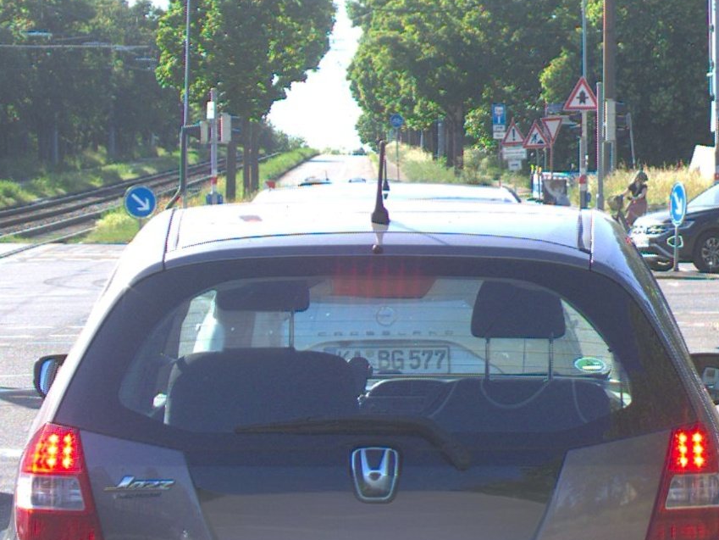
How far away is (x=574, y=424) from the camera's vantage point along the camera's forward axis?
7.21 metres

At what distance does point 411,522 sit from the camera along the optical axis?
18.9 ft

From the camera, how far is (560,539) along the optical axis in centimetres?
578

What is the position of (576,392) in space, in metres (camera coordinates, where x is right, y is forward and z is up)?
(0.54, 7.19, -0.30)

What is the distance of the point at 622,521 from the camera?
5762mm

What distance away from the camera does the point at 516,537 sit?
575 cm

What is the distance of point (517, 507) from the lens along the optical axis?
5752mm

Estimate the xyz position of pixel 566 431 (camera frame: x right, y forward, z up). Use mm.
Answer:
(518, 7252, -402)

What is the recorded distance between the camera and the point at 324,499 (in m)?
5.75

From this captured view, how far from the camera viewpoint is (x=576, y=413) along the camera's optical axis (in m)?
7.21

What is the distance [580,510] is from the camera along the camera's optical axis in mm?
6316
